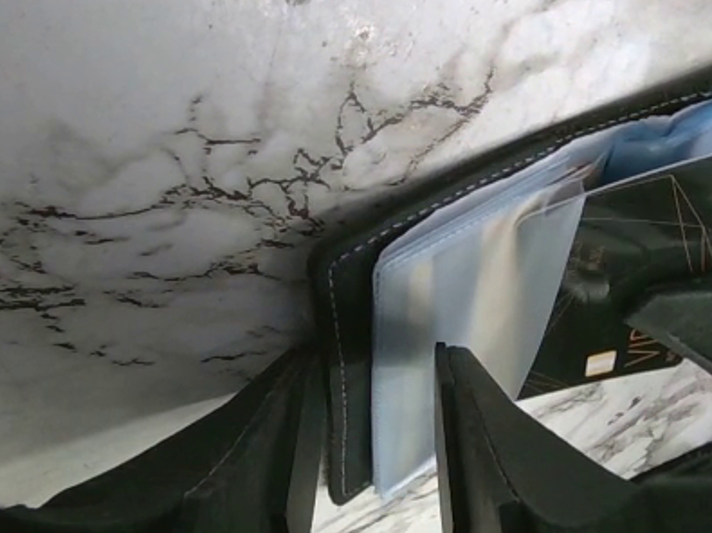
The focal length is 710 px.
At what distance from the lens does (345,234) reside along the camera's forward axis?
0.128m

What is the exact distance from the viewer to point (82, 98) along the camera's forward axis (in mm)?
89

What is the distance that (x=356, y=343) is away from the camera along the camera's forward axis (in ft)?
0.464

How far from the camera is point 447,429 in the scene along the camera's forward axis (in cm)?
12.4

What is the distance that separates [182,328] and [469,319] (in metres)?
0.064

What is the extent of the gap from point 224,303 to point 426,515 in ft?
0.551

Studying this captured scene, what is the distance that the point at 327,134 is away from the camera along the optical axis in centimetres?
11.3

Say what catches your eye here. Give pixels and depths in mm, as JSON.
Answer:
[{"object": "blue sleeve", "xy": [447, 319], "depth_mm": 152}, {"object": "card", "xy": [646, 236], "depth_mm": 163}]

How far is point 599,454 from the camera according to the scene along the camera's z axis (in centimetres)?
34.2

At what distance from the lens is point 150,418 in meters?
0.138

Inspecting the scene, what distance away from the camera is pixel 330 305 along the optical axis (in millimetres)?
132

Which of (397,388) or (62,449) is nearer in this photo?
(62,449)

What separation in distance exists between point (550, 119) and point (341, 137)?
0.049 metres

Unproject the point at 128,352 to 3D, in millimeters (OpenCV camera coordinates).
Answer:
(-38, 15, 123)

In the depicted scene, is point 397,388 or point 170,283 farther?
point 397,388

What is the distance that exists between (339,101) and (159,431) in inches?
2.98

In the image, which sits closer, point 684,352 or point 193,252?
point 193,252

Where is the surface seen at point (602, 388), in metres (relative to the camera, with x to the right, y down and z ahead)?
(0.098, 0.048, 0.273)
